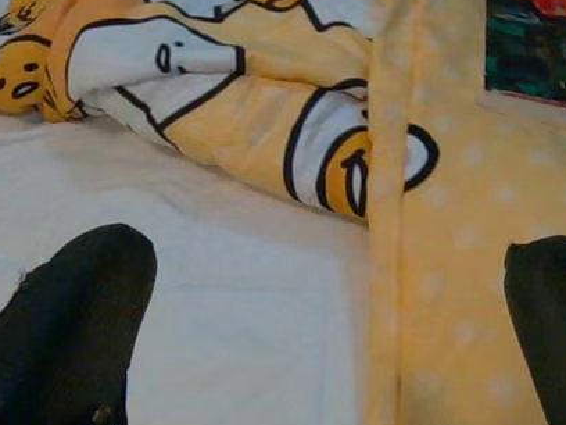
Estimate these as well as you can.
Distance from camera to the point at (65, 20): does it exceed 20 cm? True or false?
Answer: True
